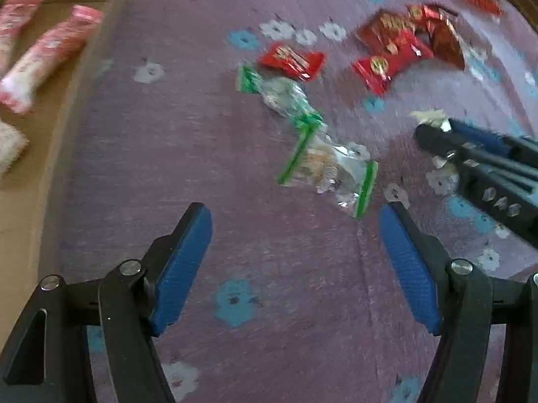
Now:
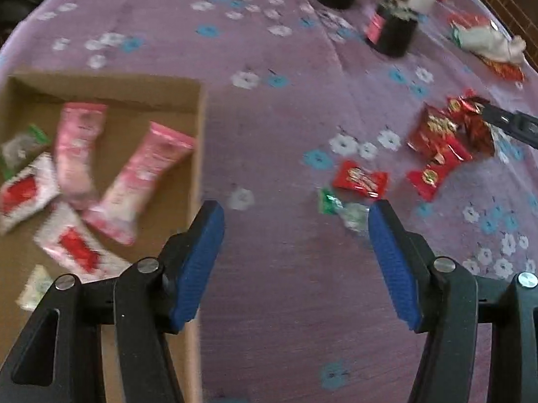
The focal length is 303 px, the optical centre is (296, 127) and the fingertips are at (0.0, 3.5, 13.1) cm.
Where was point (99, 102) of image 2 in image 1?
out of view
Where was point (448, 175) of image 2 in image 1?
[404, 71]
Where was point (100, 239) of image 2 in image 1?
out of view
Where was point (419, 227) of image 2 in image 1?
[364, 122]
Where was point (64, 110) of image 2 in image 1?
[3, 7]
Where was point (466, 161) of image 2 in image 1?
[425, 58]
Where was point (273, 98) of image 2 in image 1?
out of view
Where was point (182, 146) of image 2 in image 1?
[97, 22]
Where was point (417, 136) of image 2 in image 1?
[367, 31]
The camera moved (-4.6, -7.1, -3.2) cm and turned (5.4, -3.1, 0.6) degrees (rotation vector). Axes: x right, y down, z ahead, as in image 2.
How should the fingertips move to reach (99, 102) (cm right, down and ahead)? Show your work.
Match in image 1: out of view, so can't triangulate
Estimated depth ≈ 22.3 cm
Right of the camera ≈ -17.2 cm
Down from the camera ≈ -2.2 cm
Offset = (right, down, depth) − fingertips = (-17.2, -2.2, 22.3) − (0.0, 3.5, 13.1) = (-17.2, -5.7, 9.2) cm
If I closed now, would that point be between the fingertips? no
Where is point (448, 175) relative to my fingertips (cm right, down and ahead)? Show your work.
Match in image 1: (404, 71)
Lens distortion: too large to triangulate
Estimated depth ≈ 27.7 cm
Right of the camera ≈ 15.5 cm
Down from the camera ≈ 4.8 cm
Offset = (right, down, depth) − fingertips = (15.5, 4.8, 27.7) − (0.0, 3.5, 13.1) = (15.5, 1.3, 14.6) cm
If I closed now, would that point be between the fingertips? no
